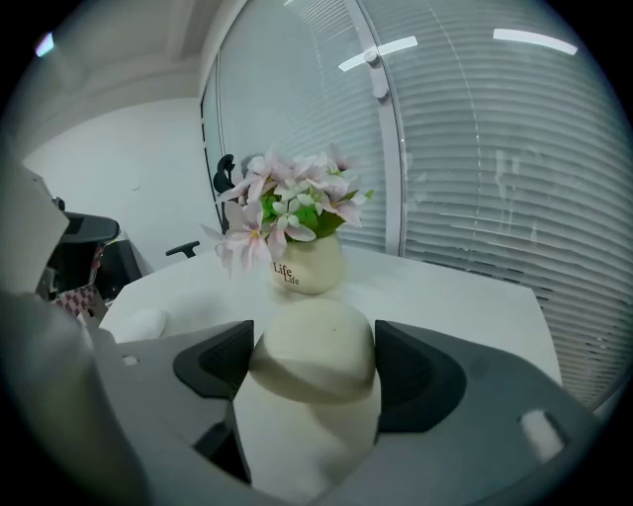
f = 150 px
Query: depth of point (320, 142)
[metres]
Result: 0.380
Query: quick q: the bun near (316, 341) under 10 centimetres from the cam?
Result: yes
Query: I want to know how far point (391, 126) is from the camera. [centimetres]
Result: 22.6
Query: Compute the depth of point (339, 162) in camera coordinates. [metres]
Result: 0.167
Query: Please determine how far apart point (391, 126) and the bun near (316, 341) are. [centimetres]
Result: 36.0
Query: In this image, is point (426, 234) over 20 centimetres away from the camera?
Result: yes
